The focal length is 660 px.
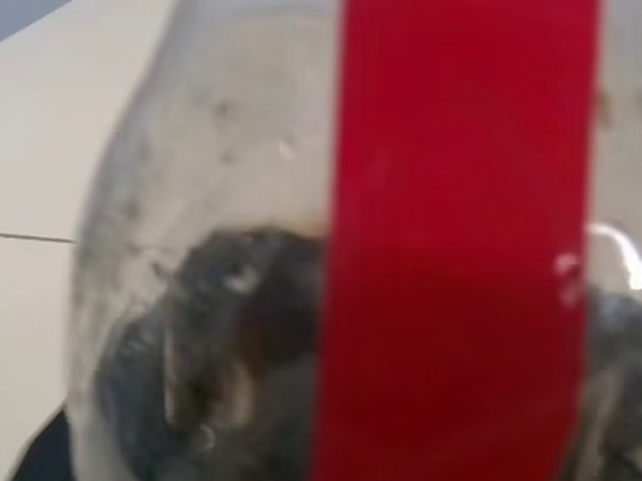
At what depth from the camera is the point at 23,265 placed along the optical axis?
236 millimetres

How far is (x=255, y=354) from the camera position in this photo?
4.33 inches

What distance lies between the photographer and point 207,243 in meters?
0.19

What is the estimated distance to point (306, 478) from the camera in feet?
0.22

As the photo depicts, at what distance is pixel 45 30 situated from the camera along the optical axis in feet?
1.51
